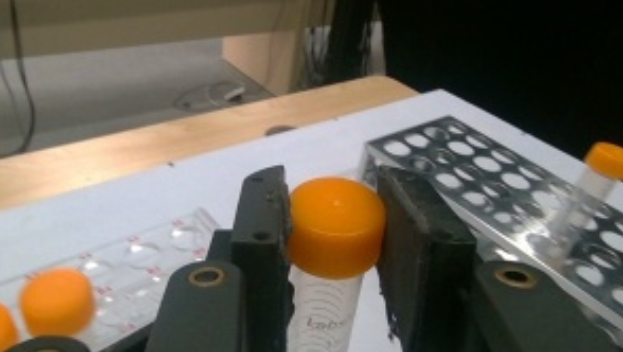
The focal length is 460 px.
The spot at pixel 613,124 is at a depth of 106.0 cm.
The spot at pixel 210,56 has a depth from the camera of 235.7 cm.
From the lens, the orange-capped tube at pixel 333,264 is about 9.3 cm away.
